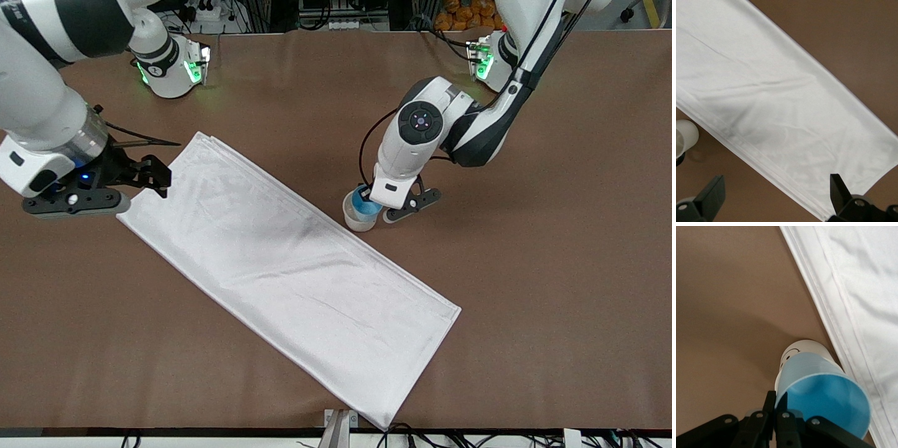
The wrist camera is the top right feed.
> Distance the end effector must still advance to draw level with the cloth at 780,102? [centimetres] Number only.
30.8
